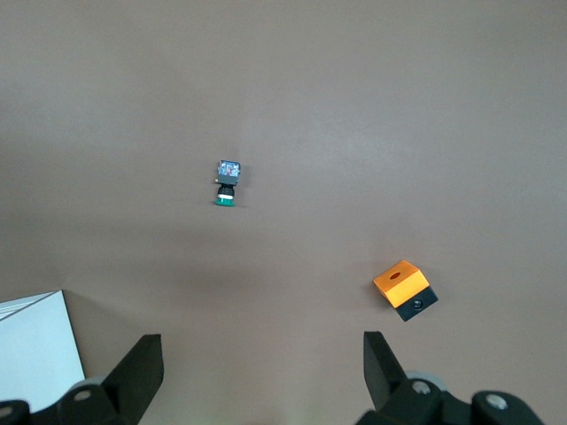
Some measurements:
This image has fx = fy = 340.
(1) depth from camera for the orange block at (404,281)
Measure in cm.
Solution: 57.9 cm.
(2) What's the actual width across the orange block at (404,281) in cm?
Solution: 7.6 cm.
